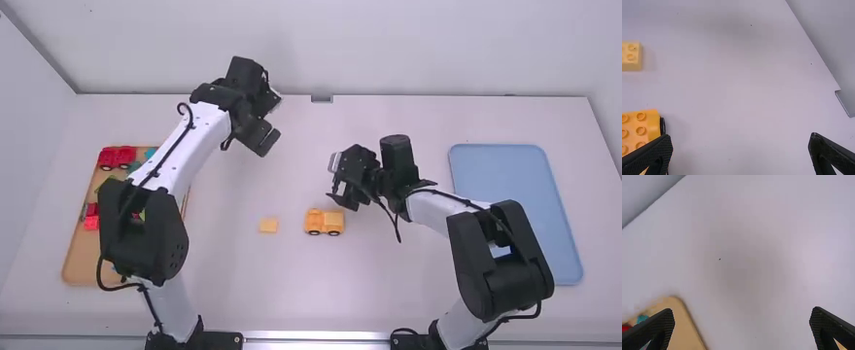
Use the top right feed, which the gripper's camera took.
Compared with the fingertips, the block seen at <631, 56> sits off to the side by 14.5 cm to the left.
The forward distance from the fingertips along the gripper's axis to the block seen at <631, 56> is 11.8 cm.
